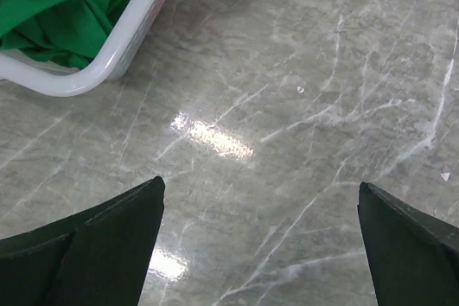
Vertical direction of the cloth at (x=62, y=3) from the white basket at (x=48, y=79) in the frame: up
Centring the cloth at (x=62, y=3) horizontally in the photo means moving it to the right.
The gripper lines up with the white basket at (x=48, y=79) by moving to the left.
